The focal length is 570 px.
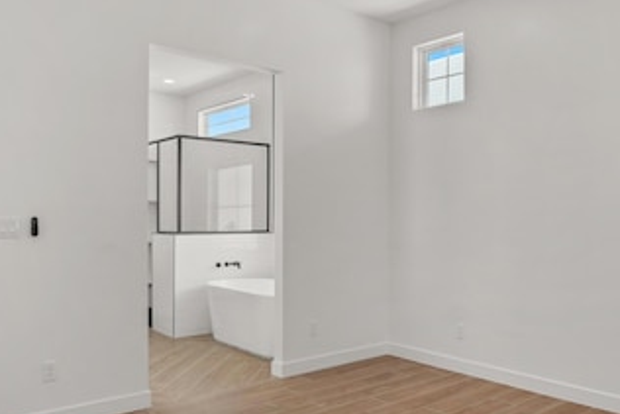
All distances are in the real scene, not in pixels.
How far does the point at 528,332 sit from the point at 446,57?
2336 millimetres

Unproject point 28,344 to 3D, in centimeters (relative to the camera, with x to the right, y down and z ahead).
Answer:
(-154, 77, 341)

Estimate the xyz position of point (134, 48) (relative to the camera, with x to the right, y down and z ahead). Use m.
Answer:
(-1.07, -0.99, 3.79)

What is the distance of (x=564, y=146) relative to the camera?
372cm

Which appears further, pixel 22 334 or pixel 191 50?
pixel 191 50

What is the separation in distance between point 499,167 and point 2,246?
3.20 m

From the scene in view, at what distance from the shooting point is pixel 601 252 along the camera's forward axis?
11.4 ft

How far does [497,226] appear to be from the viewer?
414cm

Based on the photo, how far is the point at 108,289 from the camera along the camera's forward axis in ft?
12.0

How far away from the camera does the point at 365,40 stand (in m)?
4.98

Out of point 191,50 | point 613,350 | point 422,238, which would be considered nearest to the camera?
point 613,350

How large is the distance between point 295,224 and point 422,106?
4.97 ft

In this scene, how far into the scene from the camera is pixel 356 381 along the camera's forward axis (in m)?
4.24

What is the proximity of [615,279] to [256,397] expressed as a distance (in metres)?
2.50

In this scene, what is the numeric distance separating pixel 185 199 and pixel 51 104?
1682 mm

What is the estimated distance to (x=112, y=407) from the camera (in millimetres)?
3658

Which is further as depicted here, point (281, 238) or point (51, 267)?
point (281, 238)

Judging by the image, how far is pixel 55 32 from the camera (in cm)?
354

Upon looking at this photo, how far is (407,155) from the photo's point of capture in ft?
16.1

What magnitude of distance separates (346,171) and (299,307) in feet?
3.90

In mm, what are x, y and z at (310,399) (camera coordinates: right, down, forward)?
(22, 1304, 3865)

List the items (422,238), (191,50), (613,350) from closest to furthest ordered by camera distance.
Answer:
1. (613,350)
2. (191,50)
3. (422,238)

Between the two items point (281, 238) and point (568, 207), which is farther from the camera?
point (281, 238)
